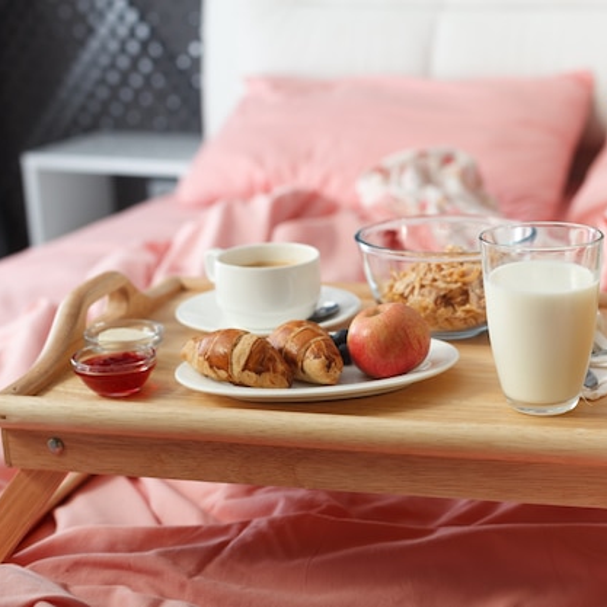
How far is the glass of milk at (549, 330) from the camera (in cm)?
103.6
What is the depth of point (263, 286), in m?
1.293
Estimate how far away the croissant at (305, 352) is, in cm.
110.7
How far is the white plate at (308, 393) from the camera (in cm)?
108.8
